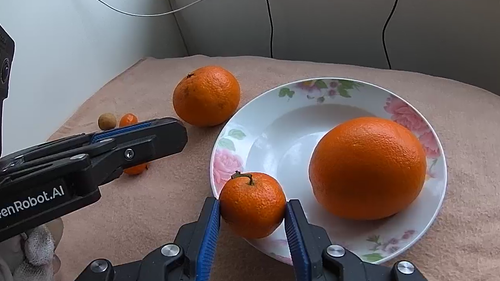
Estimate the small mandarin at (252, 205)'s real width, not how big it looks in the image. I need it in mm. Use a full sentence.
The small mandarin at (252, 205) is approximately 33 mm in width.
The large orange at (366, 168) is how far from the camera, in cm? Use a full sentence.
In this image, the depth of the large orange at (366, 168) is roughly 11.4 cm.
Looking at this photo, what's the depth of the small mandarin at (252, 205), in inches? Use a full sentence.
The small mandarin at (252, 205) sits 4.4 in from the camera.
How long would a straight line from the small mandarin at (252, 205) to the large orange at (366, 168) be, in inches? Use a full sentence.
A string stretched from the small mandarin at (252, 205) to the large orange at (366, 168) would measure 2.4 in.
